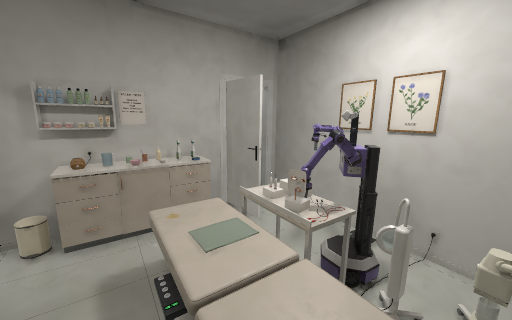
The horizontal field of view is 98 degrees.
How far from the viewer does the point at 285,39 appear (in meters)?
3.82

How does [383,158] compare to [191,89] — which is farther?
[191,89]

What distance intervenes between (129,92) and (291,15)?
7.795 feet

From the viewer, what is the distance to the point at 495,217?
6.282ft

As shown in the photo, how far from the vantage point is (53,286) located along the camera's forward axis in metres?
1.92

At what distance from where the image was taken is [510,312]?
1721 mm

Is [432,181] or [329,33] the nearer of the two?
[432,181]

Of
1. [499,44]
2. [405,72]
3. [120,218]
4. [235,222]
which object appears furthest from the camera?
[120,218]

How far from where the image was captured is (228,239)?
1.46m

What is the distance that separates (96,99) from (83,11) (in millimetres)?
962

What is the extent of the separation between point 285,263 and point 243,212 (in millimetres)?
850

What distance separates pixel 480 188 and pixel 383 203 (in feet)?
2.93

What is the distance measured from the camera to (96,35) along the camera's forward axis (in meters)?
2.56

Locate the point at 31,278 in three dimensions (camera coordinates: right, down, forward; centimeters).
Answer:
(-203.0, 107.1, 200.5)

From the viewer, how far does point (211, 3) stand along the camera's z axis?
8.977 feet

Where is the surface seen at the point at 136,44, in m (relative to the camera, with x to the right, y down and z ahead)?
(-1.502, -1.452, 2.787)

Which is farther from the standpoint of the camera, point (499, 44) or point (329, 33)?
point (329, 33)

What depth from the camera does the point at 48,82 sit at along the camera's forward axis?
239.6cm

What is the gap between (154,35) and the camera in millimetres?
2881

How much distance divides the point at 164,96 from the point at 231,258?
8.401 ft

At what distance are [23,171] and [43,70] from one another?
1106 millimetres

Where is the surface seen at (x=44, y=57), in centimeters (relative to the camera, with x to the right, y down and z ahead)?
(-224.0, -108.6, 234.9)

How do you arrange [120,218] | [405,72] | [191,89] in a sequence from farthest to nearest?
[191,89]
[120,218]
[405,72]
